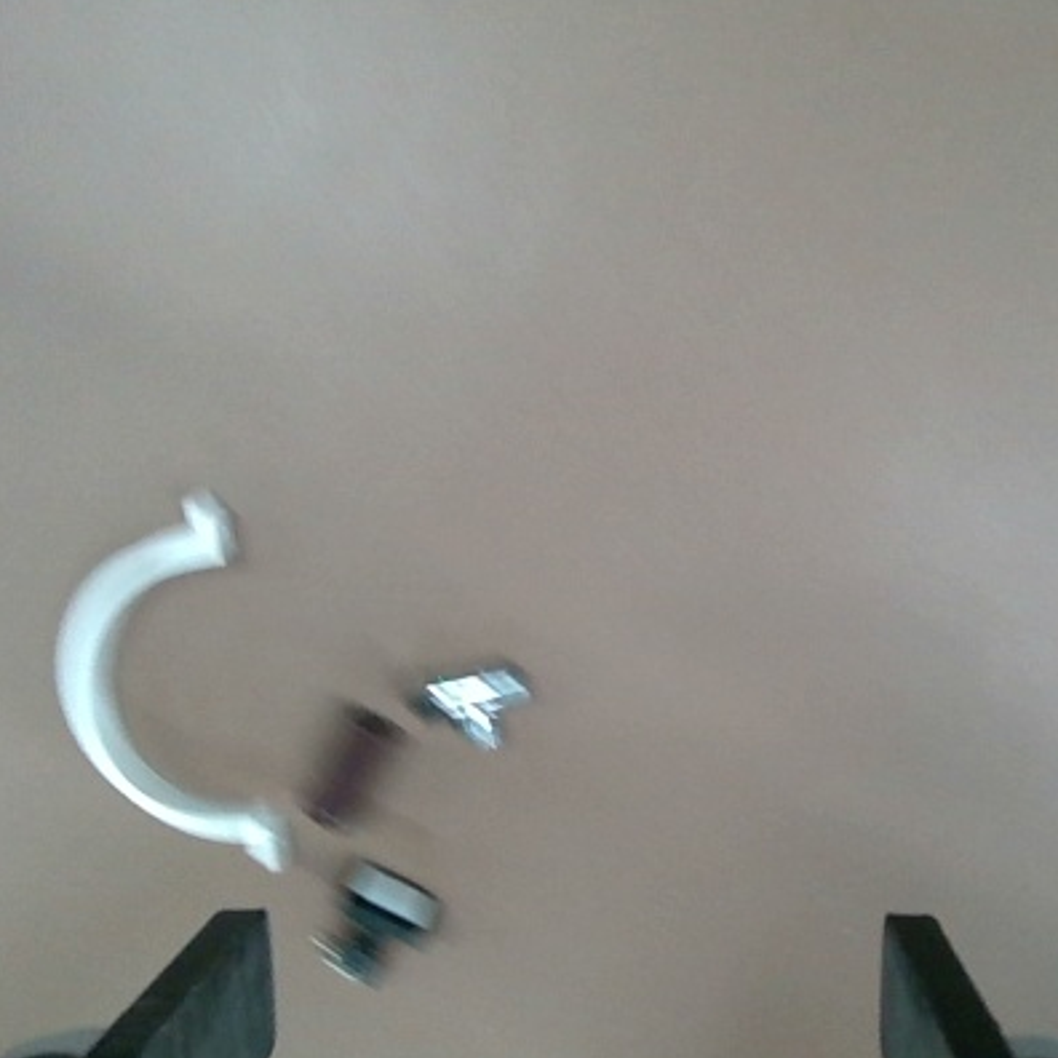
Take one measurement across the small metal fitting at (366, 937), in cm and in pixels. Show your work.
Actual size ≈ 6.6 cm
Opposite edges: (342, 971), (408, 879)
Size in the image = √((408 − 342)² + (971 − 879)²) = 113 px
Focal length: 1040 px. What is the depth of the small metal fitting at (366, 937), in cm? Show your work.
Distance from the camera = focal length × actual size ÷ size in the image = 1040 × 6.6 ÷ 113 = 60.7 cm
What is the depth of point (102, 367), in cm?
53.3
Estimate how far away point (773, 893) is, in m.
0.60
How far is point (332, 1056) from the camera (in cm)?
61.2
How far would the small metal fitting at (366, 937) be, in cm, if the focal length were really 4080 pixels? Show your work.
Distance from the camera = focal length × actual size ÷ size in the image = 4080 × 6.6 ÷ 113 = 238.3 cm
